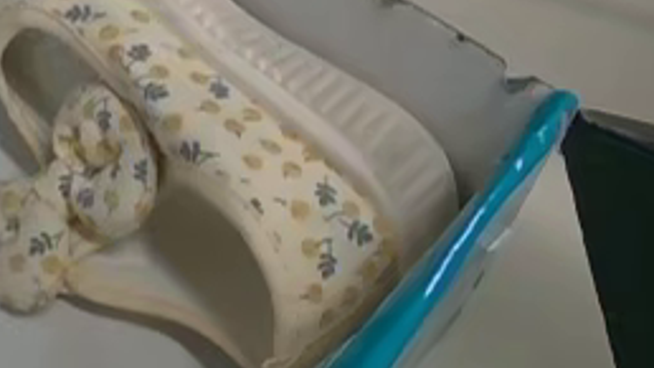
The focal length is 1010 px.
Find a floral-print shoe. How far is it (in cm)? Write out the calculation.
Location: (158, 102)
Opposite edges: (7, 305), (233, 3)
Size in pixels = sqrt((233 - 7)^2 + (305 - 3)^2) = 377 px
Physical size: about 9.4 cm
Depth = focal length * physical size / size in pixels = 1010 * 9.4 / 377 = 25.2 cm
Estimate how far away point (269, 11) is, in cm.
25.4
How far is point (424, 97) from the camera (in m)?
0.236
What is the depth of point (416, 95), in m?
0.237
